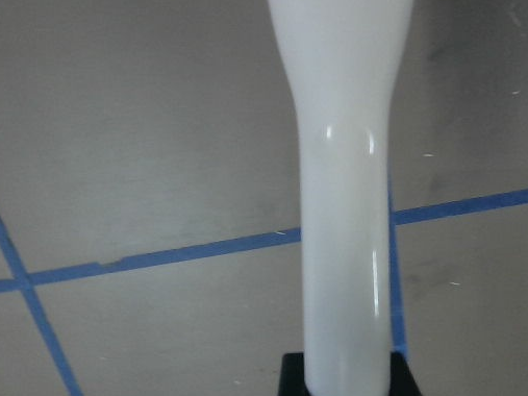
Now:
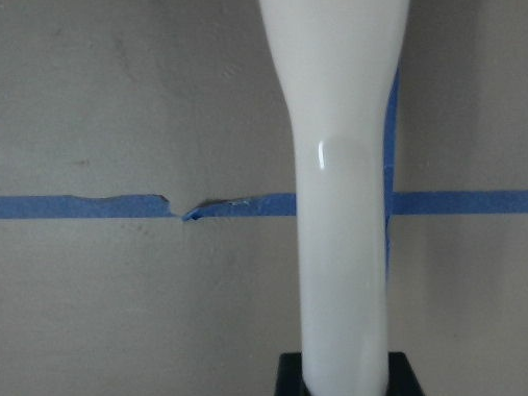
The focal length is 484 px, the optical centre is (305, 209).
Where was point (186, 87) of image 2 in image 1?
out of view
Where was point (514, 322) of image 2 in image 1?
out of view
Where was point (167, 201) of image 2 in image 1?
out of view
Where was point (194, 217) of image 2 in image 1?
out of view
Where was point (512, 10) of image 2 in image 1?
out of view
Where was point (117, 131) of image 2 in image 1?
out of view
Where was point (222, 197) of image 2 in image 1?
out of view
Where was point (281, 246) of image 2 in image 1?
out of view
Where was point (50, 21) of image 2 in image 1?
out of view
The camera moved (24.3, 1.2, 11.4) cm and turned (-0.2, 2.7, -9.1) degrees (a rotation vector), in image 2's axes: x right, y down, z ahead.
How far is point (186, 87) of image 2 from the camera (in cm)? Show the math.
Same point in image 1: out of view, so can't triangulate
Depth ≈ 17.3 cm
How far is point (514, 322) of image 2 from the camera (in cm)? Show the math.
Same point in image 1: out of view, so can't triangulate
Depth ≈ 21.2 cm
